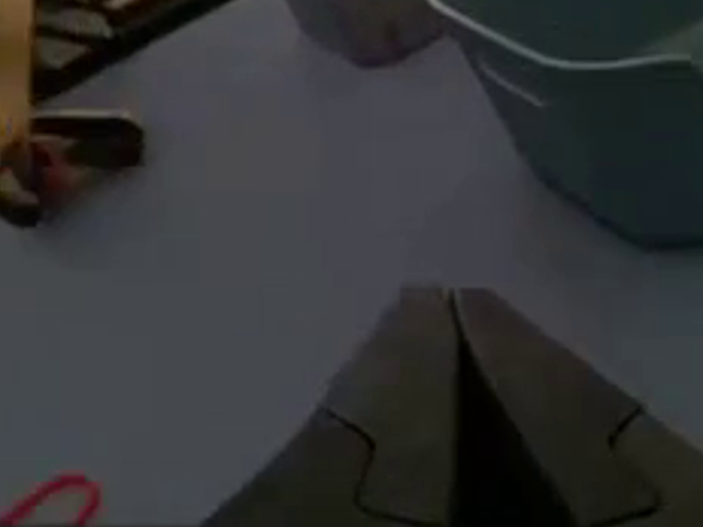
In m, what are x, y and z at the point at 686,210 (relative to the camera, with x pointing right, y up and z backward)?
(0.103, 0.017, -0.301)

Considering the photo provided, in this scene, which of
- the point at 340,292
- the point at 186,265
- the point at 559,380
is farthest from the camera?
the point at 186,265

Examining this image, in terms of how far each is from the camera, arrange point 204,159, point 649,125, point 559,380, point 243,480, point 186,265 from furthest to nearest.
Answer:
point 204,159 → point 186,265 → point 243,480 → point 649,125 → point 559,380

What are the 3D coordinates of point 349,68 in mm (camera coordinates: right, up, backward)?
(-1, 108, -534)

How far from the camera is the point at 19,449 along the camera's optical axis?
0.373 m

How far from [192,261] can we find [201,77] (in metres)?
0.211

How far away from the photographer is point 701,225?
12.01 inches

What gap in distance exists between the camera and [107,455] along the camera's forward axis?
0.349 m

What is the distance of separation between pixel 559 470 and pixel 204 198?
1.382 feet

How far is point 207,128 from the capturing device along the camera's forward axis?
0.543 meters

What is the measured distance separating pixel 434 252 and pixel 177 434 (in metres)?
0.112

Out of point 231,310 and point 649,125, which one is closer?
point 649,125

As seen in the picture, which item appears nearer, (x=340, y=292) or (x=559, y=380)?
(x=559, y=380)

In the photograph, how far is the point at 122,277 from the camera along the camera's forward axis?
44.5 centimetres

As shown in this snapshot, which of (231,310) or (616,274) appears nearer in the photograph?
(616,274)

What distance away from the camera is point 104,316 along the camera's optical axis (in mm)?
424

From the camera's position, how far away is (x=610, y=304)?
1.023ft

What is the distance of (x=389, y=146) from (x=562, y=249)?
130 mm

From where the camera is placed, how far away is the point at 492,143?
0.414m

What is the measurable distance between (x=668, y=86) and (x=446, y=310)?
7.53 inches

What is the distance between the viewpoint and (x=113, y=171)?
1.784ft

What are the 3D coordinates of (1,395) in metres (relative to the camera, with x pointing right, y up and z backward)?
(-0.142, -0.052, -0.408)

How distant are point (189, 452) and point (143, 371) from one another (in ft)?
0.193
